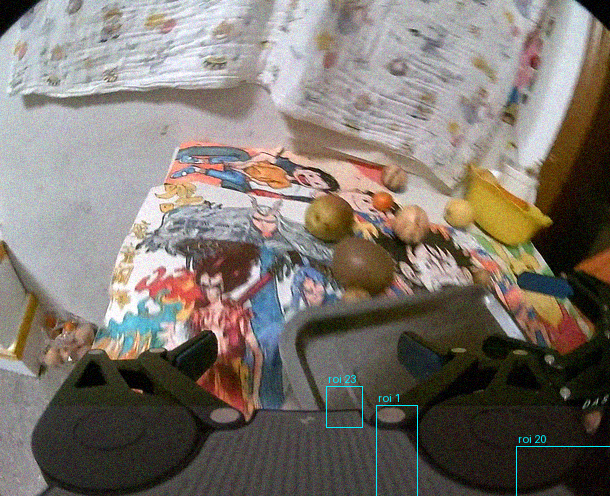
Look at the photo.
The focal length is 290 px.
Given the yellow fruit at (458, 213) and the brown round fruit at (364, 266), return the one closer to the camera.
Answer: the brown round fruit
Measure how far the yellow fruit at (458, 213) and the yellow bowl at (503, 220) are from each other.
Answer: approx. 4.3 inches
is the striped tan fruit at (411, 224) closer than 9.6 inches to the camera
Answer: no
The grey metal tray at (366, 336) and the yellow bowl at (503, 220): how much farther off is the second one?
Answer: approx. 8.7 inches
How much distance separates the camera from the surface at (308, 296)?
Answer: approx. 10.2 inches
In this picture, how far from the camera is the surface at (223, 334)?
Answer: approx. 8.2 inches
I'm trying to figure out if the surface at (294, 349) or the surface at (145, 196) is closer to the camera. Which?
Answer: the surface at (294, 349)
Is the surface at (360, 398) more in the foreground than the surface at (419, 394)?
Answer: no
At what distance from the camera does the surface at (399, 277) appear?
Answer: approx. 12.7 inches
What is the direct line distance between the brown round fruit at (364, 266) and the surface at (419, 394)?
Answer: approx. 7.6 inches
